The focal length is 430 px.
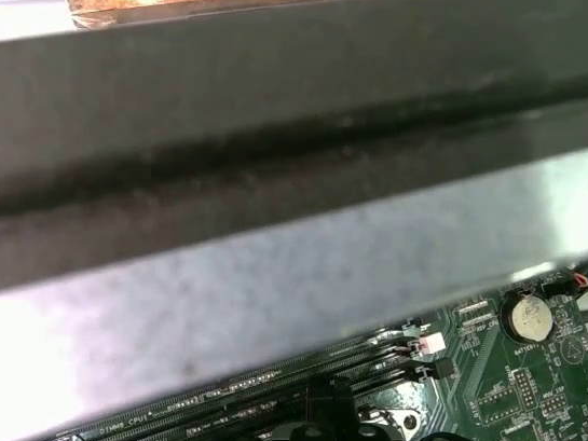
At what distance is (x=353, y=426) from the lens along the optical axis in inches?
4.29

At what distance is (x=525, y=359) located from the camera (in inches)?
7.13

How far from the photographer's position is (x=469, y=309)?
0.580ft

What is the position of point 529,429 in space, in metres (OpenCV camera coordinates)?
(0.099, 0.088, 0.174)

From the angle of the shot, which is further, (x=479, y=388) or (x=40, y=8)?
(x=40, y=8)

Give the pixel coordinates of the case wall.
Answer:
(284, 187)

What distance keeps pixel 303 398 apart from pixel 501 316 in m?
0.094

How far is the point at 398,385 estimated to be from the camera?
0.167 metres

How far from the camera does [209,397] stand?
154mm

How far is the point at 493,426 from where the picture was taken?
6.75 inches

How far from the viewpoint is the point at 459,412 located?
170 millimetres

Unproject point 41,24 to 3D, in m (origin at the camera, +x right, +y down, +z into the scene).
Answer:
(-0.117, -0.091, 0.202)

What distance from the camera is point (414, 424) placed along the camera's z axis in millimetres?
166

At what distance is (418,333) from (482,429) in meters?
0.051

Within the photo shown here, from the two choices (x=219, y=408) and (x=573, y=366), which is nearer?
(x=219, y=408)

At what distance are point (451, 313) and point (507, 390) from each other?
4.2 cm

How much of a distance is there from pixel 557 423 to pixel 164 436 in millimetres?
162

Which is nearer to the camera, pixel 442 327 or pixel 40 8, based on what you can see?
pixel 442 327
